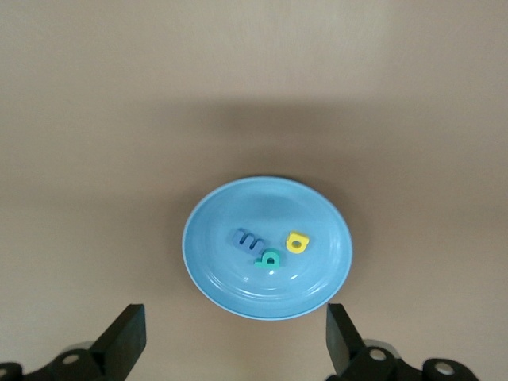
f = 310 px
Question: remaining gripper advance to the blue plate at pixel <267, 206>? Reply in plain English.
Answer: Along the tool axis, the blue plate at pixel <267, 206> sits beyond the tool tip by 19.7 cm.

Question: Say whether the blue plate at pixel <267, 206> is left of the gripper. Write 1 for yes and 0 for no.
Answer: 0

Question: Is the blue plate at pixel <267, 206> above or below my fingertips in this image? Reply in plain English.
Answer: In the image, the blue plate at pixel <267, 206> is above the fingertips.

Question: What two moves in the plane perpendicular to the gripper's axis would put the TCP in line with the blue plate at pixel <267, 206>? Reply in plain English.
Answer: The in-plane displacement from the gripper axis to the blue plate at pixel <267, 206> amounts to 2.2 cm right and 3.0 cm up.

